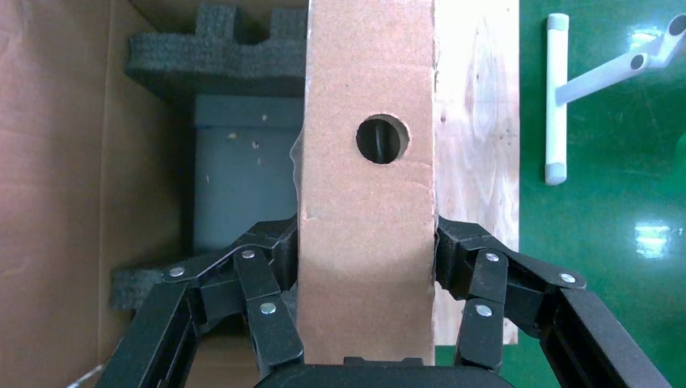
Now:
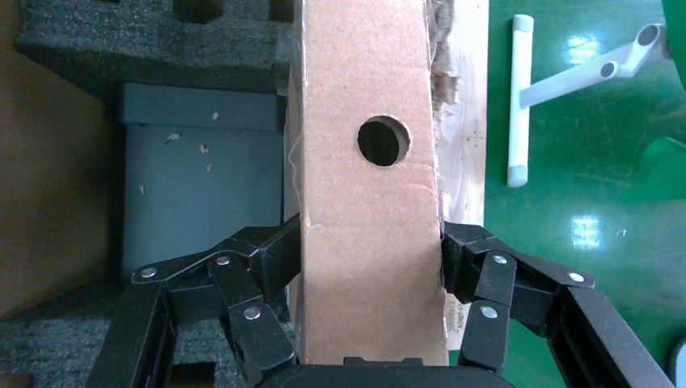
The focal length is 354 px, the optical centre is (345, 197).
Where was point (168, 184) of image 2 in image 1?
[228, 175]
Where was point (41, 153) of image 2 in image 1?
[138, 149]
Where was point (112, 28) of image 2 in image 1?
[191, 53]
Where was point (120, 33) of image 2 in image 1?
[196, 56]
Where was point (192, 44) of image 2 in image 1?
[247, 61]
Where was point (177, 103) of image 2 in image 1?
[235, 109]
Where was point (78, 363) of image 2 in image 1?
hidden
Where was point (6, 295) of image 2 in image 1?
[117, 252]
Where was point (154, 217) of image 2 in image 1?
[217, 201]
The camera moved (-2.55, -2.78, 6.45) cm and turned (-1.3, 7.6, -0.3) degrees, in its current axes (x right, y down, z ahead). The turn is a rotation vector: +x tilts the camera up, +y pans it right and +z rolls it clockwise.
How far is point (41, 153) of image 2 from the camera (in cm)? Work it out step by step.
In image 1: (138, 149)
Lens distortion: small
Corrected for the turn = (138, 149) rotated by (1.3, -7.6, 0.3) degrees = (69, 135)
Shift in x = 69 - 41 = 28 px
Pixels from centre = 69 - 345 = -276 px
Depth = (focal length * move right - pixels from centre * move ahead) / shift = (354 * (-2.55) - (-276) * 6.45) / 28 = (-902.7 - (-1780.2)) / 28 = 877.5 / 28 = 31.3 cm
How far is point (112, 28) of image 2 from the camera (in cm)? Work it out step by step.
In image 1: (191, 53)
Lens distortion: small
Corrected for the turn = (191, 53) rotated by (1.3, -7.6, 0.3) degrees = (130, 32)
Shift in x = 130 - 112 = 18 px
Pixels from centre = 130 - 345 = -215 px
Depth = (focal length * move right - pixels from centre * move ahead) / shift = (354 * (-2.55) - (-215) * 6.45) / 18 = (-902.7 - (-1386.75)) / 18 = 484.05 / 18 = 26.9 cm
